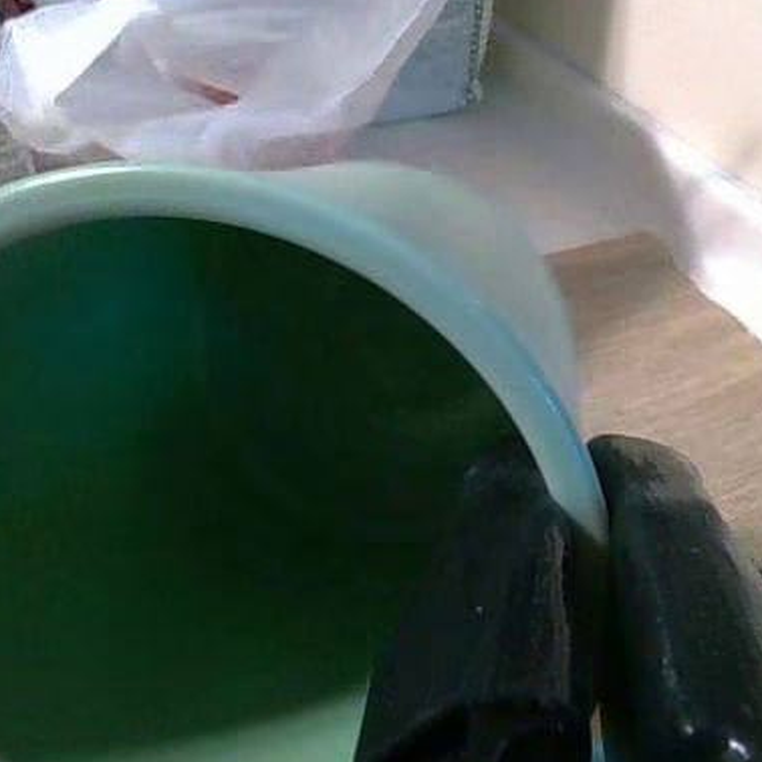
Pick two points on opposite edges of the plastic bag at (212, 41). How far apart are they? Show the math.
Actual span: about 12.9 cm
Edge pixels: (1, 41), (418, 41)
Apparent span = 418 - 1 = 417 px
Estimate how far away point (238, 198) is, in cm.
6.8
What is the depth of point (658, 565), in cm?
6.8
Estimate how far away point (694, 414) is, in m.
0.289
